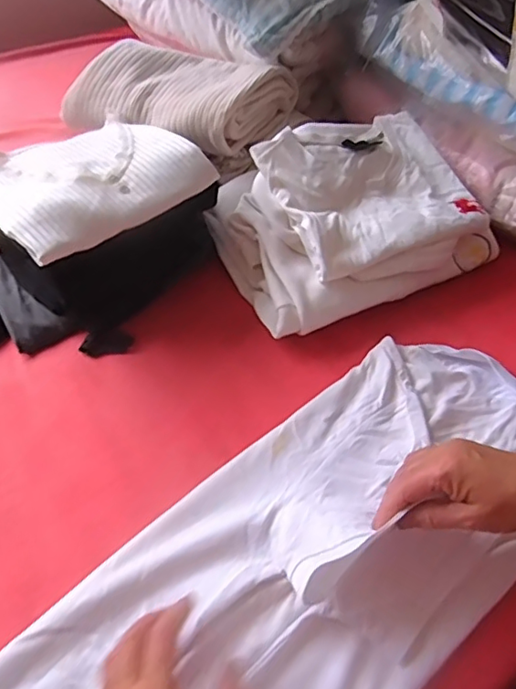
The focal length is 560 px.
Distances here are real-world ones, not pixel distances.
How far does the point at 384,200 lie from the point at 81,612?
0.525 m

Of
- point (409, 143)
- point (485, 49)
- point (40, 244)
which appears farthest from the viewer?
point (409, 143)

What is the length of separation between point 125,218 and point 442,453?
15.40 inches

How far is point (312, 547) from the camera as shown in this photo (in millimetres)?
473

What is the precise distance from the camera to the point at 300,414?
0.604 metres

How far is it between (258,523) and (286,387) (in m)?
0.158

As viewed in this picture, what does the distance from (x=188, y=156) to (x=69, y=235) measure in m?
0.168

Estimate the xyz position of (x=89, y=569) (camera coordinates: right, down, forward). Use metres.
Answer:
(-0.147, 0.197, 0.534)

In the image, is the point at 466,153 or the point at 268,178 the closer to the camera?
the point at 268,178

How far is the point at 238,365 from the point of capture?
64.7 centimetres

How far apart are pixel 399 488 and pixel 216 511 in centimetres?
18.4

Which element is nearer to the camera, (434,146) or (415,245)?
(415,245)

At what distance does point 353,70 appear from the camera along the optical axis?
0.789 meters

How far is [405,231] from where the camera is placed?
0.641 metres

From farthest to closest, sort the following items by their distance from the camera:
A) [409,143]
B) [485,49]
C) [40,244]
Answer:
[409,143] > [485,49] > [40,244]

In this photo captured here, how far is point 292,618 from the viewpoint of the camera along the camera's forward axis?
0.486 m

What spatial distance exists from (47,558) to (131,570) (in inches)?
3.26

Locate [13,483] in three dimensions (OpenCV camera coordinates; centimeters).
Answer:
(-23.6, 13.3, 58.7)

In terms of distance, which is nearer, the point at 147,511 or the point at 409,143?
the point at 147,511

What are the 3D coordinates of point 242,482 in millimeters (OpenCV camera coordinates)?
(-13, 130, 560)

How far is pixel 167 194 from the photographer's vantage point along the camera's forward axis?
0.624 m

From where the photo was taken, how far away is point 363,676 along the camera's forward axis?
1.489 feet

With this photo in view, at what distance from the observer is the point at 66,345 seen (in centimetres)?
68.5
